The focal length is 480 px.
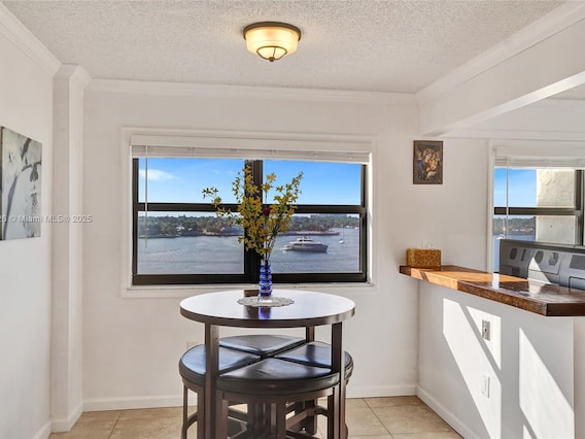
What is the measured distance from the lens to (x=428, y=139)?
3.86m

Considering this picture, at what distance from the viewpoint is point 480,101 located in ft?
9.82

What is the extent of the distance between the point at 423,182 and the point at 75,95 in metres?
2.66

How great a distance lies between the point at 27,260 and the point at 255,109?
1.89m

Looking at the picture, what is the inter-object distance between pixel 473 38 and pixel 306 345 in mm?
1947

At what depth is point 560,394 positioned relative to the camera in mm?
2227

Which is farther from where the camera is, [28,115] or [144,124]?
[144,124]

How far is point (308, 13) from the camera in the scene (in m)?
2.30

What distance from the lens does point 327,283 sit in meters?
3.79

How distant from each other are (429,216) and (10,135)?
2.94 m

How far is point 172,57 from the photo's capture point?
2942 millimetres

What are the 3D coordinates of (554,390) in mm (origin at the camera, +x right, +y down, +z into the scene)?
(1237, 804, 2266)

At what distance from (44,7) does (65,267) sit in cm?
162

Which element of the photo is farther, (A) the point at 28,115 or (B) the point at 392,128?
(B) the point at 392,128

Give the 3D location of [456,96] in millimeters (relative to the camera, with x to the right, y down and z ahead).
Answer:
(1125, -843, 3285)

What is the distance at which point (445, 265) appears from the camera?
3826mm

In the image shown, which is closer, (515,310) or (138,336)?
(515,310)

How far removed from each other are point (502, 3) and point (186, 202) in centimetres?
247

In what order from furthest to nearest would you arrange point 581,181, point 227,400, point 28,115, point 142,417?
1. point 581,181
2. point 142,417
3. point 28,115
4. point 227,400

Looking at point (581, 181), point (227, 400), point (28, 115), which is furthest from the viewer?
point (581, 181)

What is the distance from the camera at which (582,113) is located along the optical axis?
3.96 metres

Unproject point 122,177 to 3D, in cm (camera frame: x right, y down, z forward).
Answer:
(-125, -31, 350)

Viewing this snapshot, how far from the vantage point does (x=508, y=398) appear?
104 inches
